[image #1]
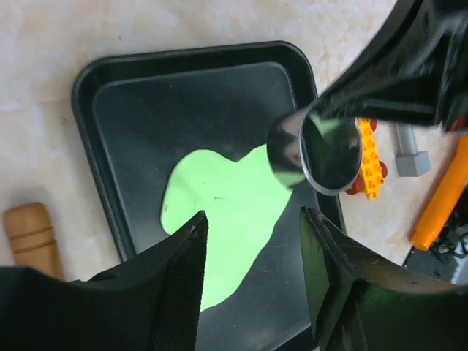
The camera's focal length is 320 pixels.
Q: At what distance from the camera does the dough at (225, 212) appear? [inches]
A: About 12.8 inches.
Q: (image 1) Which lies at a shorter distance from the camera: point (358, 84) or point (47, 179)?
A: Point (358, 84).
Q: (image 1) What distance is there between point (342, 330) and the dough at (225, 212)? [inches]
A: About 10.1 inches.
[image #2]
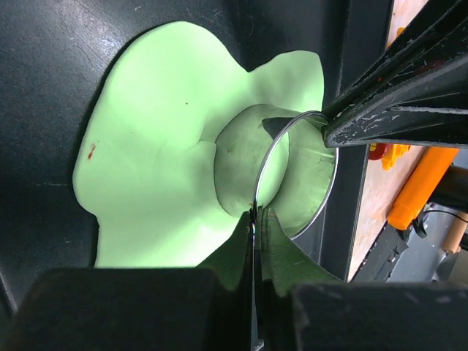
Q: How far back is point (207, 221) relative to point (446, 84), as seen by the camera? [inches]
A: About 1.3 inches.
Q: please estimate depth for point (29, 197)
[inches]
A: About 4.4 inches.
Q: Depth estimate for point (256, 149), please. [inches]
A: About 5.7 inches.
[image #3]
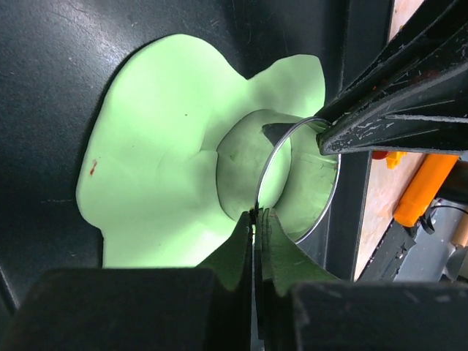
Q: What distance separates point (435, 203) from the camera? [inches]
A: About 18.0 inches.
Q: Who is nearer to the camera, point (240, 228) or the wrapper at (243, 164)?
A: Point (240, 228).
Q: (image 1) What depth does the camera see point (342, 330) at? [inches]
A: About 2.7 inches.
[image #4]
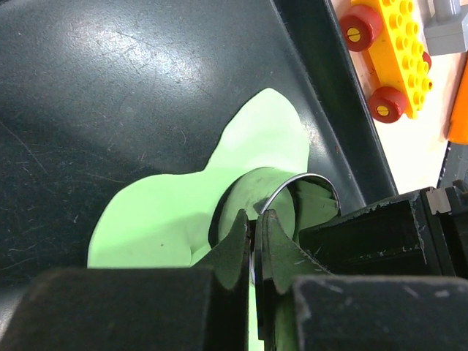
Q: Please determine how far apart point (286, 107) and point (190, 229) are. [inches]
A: About 3.6 inches.
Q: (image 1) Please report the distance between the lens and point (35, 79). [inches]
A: About 10.2 inches.
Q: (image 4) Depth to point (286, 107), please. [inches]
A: About 7.5 inches.
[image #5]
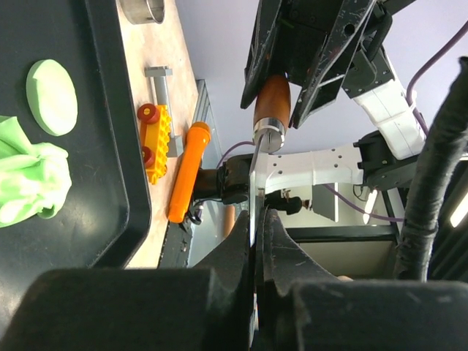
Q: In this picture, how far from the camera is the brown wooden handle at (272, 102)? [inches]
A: About 8.6 inches.
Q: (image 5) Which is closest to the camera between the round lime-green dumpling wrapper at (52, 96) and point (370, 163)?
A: The round lime-green dumpling wrapper at (52, 96).
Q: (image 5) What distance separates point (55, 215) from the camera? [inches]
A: About 11.1 inches.
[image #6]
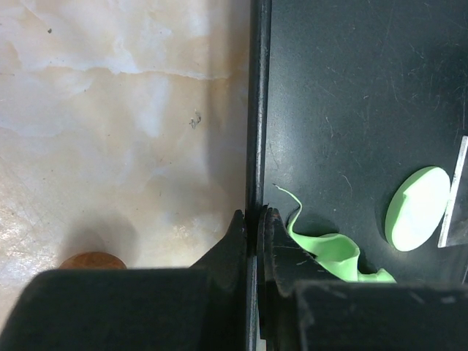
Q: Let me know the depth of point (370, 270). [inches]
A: About 8.3 inches.
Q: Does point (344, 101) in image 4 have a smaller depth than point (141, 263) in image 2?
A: No.
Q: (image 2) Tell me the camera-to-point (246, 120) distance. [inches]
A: About 6.2 inches.
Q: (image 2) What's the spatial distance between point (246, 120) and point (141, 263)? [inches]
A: About 3.3 inches.
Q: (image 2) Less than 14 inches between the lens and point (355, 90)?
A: Yes.
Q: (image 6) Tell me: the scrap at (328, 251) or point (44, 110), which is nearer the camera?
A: Point (44, 110).
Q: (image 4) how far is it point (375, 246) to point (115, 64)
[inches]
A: About 5.7 inches.
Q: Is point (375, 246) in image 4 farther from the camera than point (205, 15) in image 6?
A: Yes.
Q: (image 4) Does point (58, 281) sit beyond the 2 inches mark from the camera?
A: No.
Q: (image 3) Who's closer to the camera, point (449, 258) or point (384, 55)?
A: Point (384, 55).
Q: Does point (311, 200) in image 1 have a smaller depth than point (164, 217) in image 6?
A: No.
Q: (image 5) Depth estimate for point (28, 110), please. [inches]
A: About 10.1 inches.
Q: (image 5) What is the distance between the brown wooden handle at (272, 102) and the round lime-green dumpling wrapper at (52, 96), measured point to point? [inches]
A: About 7.4 inches.
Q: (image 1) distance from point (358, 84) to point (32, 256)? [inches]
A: About 10.0 inches.
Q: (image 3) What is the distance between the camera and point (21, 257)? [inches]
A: About 4.6 inches.
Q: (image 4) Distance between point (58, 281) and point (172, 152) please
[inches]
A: About 4.8 inches.
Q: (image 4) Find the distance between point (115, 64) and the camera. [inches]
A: About 5.3 inches.
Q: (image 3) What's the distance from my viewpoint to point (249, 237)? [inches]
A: About 4.3 inches.
